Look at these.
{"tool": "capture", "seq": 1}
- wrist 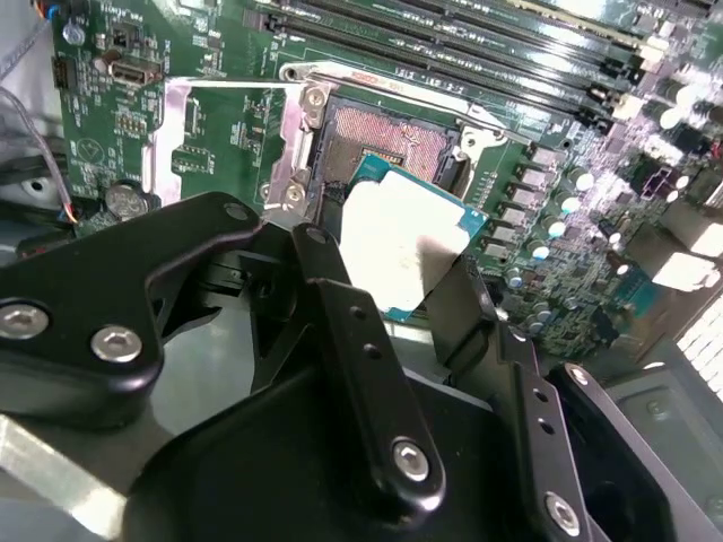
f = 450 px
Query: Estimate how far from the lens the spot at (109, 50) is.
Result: Close to 7.1 inches.
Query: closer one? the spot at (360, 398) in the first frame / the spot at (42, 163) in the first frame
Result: The spot at (360, 398) in the first frame is nearer.
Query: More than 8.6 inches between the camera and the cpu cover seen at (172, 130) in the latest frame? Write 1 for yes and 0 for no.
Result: 0
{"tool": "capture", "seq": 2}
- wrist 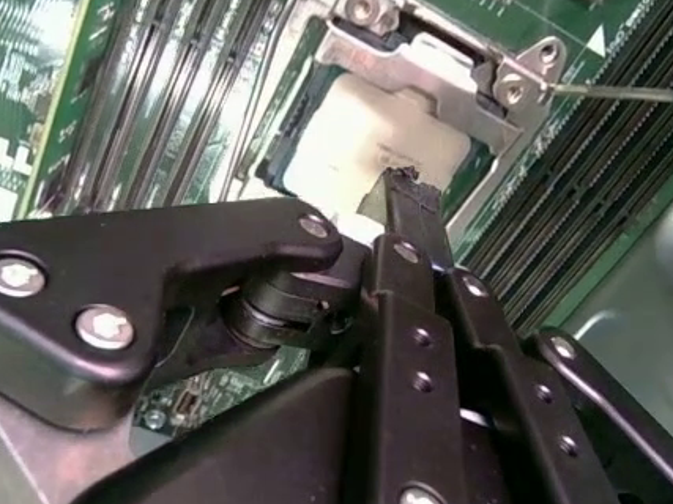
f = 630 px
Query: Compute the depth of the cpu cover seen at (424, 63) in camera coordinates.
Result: I'd say 6.1 inches.
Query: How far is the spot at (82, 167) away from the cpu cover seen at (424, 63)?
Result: 3.9 inches or so.
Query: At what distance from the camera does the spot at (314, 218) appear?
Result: Around 4.7 inches.
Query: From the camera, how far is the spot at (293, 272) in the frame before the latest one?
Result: It's roughly 4.2 inches from the lens.
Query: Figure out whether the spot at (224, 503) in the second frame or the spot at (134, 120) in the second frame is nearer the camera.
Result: Should be the spot at (224, 503) in the second frame.
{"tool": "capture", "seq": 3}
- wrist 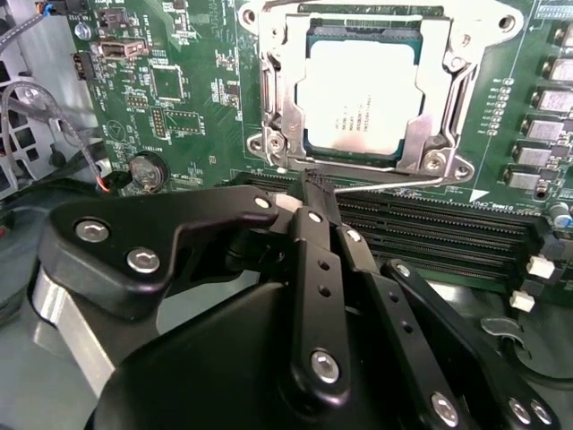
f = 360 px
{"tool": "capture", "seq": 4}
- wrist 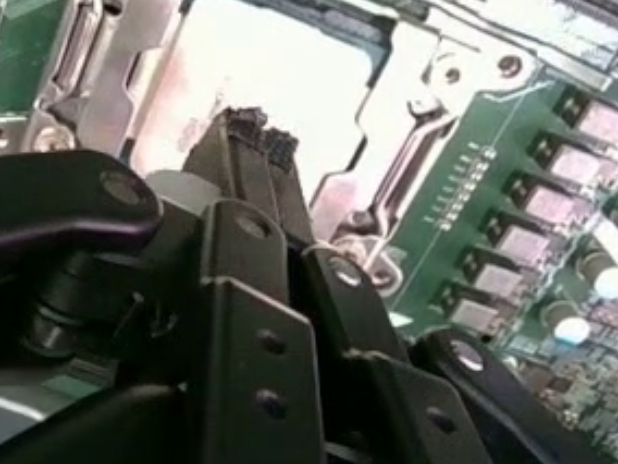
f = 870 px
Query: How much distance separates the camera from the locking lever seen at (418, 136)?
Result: Somewhere near 7.3 inches.
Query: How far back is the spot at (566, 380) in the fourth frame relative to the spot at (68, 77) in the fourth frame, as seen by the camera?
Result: About 2.3 inches further away.
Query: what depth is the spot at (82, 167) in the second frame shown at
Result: 7.0 inches from the camera.
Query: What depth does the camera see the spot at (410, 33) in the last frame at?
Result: 6.8 inches or so.
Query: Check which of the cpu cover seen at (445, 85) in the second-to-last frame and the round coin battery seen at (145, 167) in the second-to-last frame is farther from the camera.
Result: The round coin battery, by depth.
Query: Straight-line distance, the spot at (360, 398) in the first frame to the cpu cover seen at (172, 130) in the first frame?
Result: 4.8 inches or so.
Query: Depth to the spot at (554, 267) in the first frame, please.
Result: About 9.4 inches.
